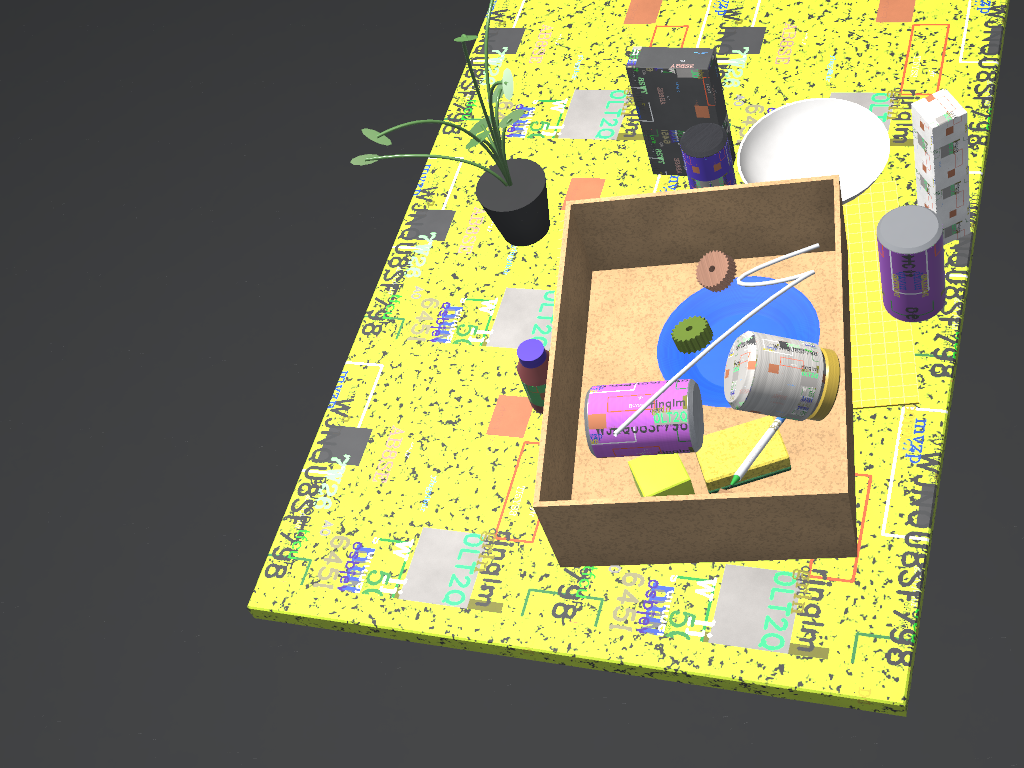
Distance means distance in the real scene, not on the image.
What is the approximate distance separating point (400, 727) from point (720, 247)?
3.722 feet

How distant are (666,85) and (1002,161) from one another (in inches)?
54.38

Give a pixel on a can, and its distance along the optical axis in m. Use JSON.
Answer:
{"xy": [912, 263], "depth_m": 1.571}

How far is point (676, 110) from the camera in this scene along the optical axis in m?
1.777

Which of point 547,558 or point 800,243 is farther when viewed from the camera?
point 800,243

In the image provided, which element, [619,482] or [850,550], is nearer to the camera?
[850,550]

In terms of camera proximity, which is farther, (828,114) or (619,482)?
(828,114)

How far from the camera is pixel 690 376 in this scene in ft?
5.444

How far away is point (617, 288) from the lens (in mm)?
1781

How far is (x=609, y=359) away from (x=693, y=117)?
11.96 inches

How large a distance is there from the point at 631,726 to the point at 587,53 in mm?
1053

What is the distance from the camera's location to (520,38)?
2095mm

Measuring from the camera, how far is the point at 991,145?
2934mm

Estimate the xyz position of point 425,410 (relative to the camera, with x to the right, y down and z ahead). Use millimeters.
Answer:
(-99, 30, 1753)

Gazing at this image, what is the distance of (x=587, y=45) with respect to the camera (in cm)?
205.2

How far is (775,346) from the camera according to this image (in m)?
1.477

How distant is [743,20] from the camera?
2.005m

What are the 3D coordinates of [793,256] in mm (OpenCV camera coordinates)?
(307, -139, 1675)
